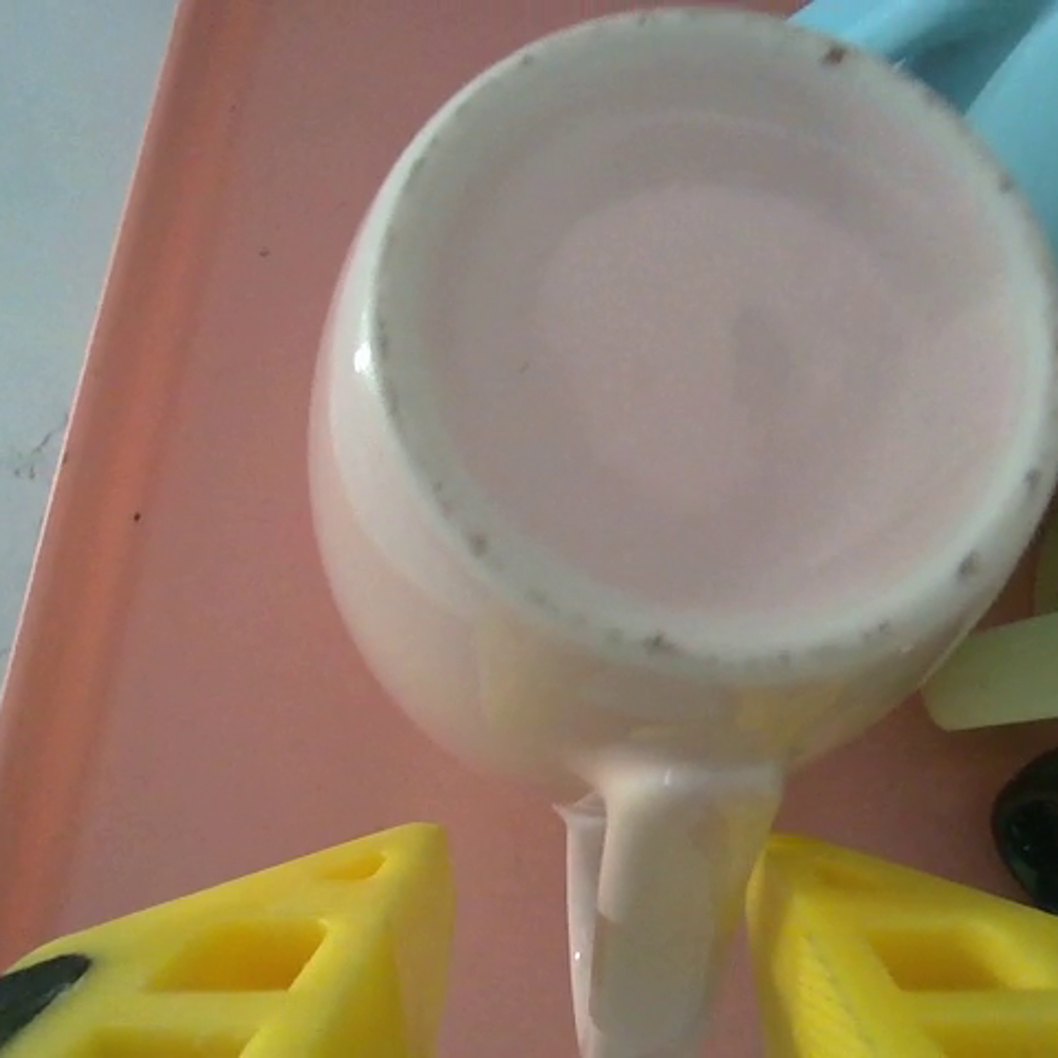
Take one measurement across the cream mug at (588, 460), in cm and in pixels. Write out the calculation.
Real span ≈ 5.1 cm
Edge pixels: (336, 294), (921, 680)
Span in pixels = √((921 - 336)² + (680 - 294)²) = 701 px
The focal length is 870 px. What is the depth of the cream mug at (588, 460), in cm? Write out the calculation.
Depth = focal length · real span / span in pixels = 870 · 5.1 / 701 = 6.3 cm
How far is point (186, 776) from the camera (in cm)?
14.7
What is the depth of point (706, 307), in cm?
6.2
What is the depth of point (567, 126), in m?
0.063
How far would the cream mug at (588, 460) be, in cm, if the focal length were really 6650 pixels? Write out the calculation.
Depth = focal length · real span / span in pixels = 6650 · 5.1 / 701 = 48.4 cm
